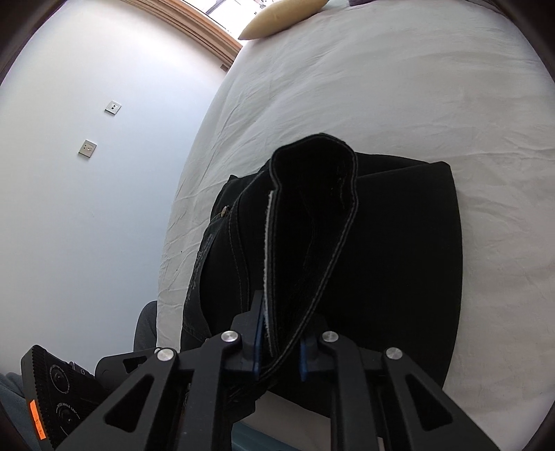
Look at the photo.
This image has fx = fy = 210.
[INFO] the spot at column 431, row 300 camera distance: 0.112 m
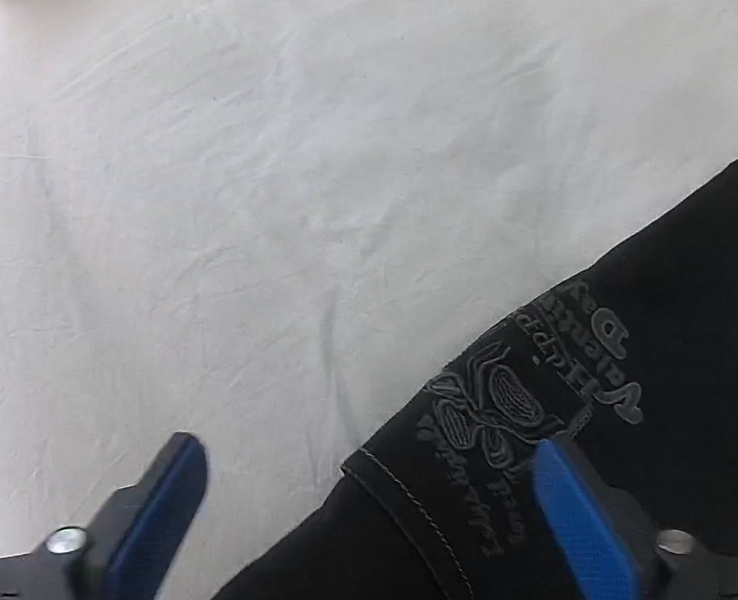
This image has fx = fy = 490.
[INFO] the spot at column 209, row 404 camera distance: 0.199 m
